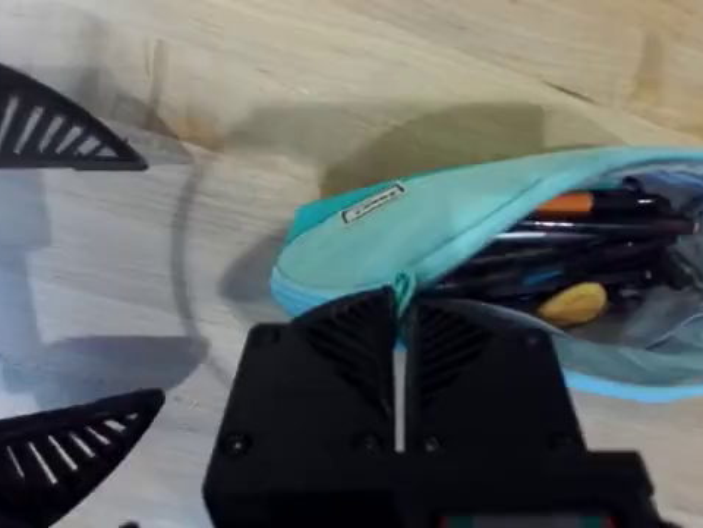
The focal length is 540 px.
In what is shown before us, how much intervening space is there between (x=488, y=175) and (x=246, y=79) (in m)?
0.140

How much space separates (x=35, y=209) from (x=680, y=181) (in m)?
0.327

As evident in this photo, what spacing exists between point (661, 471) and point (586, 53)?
268mm

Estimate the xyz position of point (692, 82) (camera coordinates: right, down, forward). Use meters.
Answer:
(0.197, -0.105, 0.293)

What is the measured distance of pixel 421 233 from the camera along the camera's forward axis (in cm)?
21.8

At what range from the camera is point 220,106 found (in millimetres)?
285

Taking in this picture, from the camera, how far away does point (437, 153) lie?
0.964 feet

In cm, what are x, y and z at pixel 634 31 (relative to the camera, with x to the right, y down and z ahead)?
(15.9, -13.1, 28.7)

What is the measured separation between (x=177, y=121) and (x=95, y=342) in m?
0.128

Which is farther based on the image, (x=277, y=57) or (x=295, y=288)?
(x=277, y=57)

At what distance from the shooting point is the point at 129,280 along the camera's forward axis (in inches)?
11.76

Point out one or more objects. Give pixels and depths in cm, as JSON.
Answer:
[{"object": "soft bag", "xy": [506, 264], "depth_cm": 26.6}]

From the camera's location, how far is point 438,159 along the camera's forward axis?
0.966 ft

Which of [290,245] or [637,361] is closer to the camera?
[637,361]

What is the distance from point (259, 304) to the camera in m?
0.304

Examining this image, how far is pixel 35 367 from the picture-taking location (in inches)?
11.99

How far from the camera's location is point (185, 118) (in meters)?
0.285

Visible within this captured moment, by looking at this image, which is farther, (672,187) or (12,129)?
(672,187)
